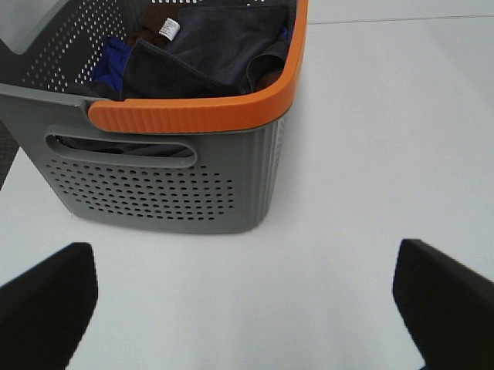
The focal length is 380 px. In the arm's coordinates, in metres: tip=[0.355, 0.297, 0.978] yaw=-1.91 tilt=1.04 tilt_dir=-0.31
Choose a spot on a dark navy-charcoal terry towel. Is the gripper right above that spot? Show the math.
Dark navy-charcoal terry towel: at (220, 50)
Where the gripper would land: below the image
Offset right in the image ≈ -0.038 m
Offset up in the image ≈ 0.397 m
Image right, in the arm's axes = (cos(yaw), sin(yaw)) = (cos(-1.91), sin(-1.91)) = (-0.333, -0.943)
Image up, in the arm's axes = (-sin(yaw), cos(yaw)) = (0.943, -0.333)
Move = offset right × image right + offset up × image up = -0.038 × (-0.333, -0.943) + 0.397 × (0.943, -0.333) = (0.387, -0.096) m
Target = tip + move = (0.355, 0.297) + (0.387, -0.096) = (0.742, 0.201) m
Distance to move = √(0.387² + (-0.096)²) = 0.399 m
Lined up (within 0.02 m)? 0.399 ≥ 0.02, so no
